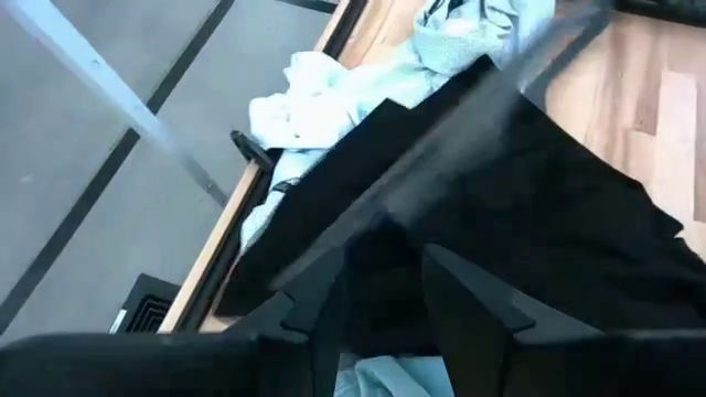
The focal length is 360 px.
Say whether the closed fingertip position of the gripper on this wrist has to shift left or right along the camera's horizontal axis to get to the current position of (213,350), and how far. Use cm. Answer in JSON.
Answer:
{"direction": "left", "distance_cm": 2.4}

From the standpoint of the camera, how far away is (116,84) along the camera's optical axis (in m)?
0.424

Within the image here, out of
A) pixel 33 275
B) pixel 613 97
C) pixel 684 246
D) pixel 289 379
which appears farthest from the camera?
pixel 33 275

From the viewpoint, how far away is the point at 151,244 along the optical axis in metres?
1.296

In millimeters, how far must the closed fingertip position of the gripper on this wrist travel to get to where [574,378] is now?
67

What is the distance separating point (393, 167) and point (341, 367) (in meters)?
0.221

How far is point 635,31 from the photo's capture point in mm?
540

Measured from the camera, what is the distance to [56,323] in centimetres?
119.4

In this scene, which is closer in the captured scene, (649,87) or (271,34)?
(649,87)

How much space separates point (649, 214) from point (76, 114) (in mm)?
1992

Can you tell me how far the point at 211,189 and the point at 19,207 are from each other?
1.267 m

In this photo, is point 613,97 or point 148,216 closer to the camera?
point 613,97

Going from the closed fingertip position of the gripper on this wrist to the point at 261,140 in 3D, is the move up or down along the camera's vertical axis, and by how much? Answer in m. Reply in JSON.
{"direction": "up", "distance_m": 0.095}

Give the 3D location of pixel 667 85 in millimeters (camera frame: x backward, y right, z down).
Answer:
(-499, 441, -164)

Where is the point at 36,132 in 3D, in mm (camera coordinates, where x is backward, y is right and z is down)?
(-1532, -1382, -298)

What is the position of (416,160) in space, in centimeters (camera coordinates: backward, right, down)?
(-41.7, 7.1, -4.8)

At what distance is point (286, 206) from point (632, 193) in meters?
0.399

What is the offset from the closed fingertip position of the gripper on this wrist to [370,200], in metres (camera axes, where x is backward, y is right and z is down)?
(-0.291, 0.006, -0.021)

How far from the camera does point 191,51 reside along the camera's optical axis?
1.674 metres

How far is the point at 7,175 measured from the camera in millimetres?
1450

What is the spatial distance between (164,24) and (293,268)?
74.15 inches

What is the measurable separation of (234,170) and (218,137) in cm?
18.1

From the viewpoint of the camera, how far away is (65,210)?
1374 millimetres

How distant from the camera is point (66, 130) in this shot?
1.527 metres

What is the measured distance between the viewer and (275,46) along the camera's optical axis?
1658 mm

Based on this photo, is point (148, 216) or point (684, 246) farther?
point (148, 216)

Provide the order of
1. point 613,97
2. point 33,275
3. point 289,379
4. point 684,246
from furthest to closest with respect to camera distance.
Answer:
point 33,275 → point 613,97 → point 684,246 → point 289,379
